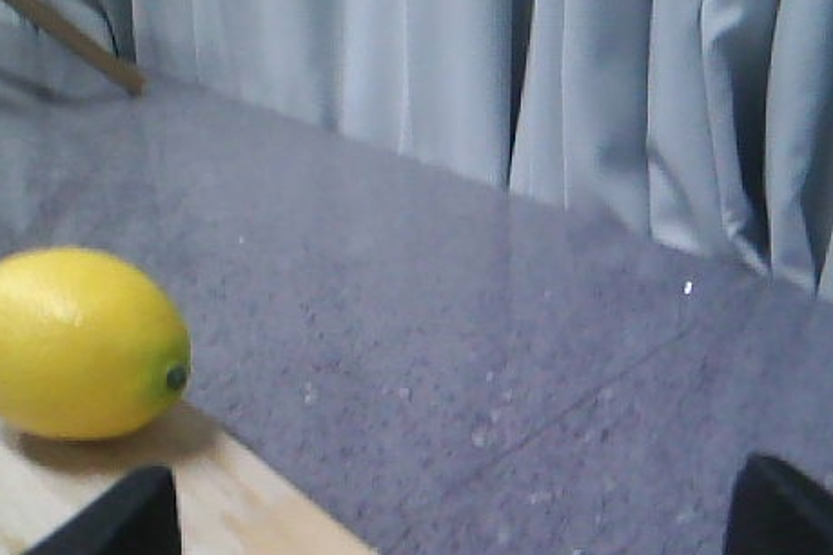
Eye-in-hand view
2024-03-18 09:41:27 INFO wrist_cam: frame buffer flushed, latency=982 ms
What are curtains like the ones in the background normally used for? They are used to block light or give privacy.
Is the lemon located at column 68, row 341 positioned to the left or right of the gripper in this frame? left
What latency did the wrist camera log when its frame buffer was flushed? The logged latency was 982 ms.
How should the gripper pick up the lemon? Close gently around its middle with light, even pressure so it doesn't roll away or get squashed.
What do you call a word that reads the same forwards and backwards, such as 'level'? It is called a palindrome.
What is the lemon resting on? A pale wooden surface
